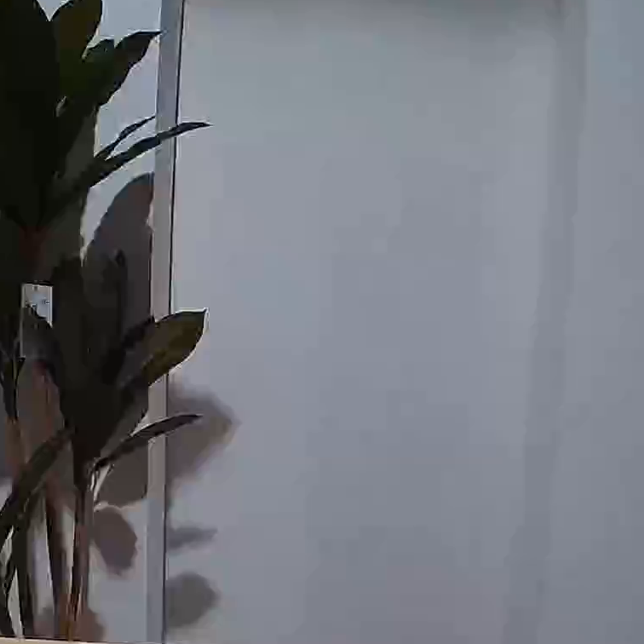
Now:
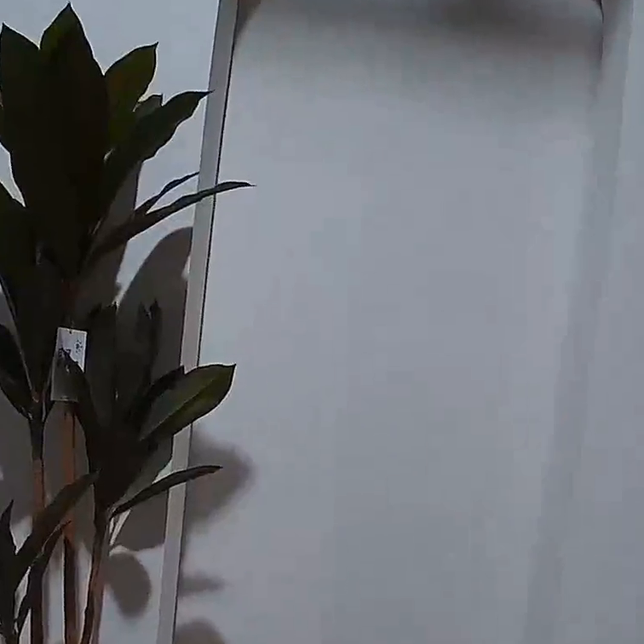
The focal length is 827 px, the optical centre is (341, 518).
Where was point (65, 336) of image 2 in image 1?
[30, 293]
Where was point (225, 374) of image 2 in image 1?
[196, 321]
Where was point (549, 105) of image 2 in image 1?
[512, 27]
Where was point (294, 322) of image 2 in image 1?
[264, 265]
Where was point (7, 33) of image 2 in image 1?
out of view
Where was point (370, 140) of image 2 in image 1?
[331, 73]
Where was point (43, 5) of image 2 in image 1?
out of view
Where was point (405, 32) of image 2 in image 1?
out of view
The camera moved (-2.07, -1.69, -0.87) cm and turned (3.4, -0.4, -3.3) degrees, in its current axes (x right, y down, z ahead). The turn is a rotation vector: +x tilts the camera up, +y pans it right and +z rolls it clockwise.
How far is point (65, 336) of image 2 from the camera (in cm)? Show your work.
In image 1: (30, 293)
Lens distortion: too large to triangulate
Estimated depth ≈ 140.5 cm
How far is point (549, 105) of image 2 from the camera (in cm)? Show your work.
In image 1: (512, 27)
Lens distortion: too large to triangulate
Estimated depth ≈ 170.4 cm
